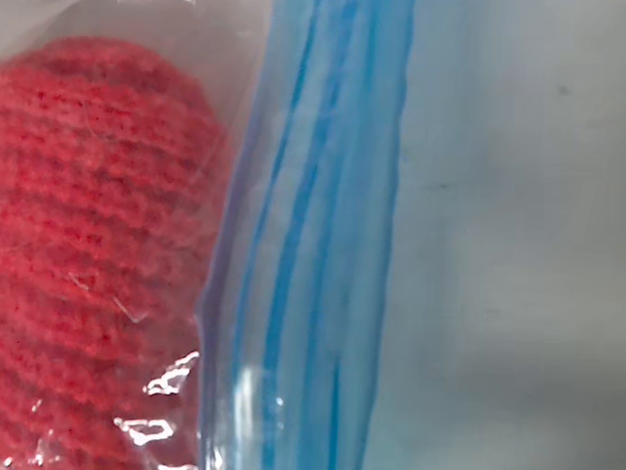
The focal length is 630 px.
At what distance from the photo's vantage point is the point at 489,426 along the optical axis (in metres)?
0.118

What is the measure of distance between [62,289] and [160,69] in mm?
46

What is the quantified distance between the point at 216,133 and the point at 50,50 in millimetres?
39

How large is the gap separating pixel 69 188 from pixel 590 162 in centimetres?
8.9

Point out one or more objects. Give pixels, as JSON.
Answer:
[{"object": "light-blue zip strip", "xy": [318, 220]}]

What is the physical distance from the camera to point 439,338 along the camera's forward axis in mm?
123

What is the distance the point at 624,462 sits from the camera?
0.109 m

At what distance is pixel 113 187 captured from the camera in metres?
0.116

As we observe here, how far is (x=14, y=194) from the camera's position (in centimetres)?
11.9

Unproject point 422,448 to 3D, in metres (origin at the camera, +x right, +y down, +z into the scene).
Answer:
(0.019, 0.038, 0.124)

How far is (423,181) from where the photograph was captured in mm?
125

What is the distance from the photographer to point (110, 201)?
0.115 metres

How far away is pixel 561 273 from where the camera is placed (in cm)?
11.4

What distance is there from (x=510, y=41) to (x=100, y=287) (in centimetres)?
8.1

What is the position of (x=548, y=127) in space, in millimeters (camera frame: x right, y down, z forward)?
(36, -15, 116)
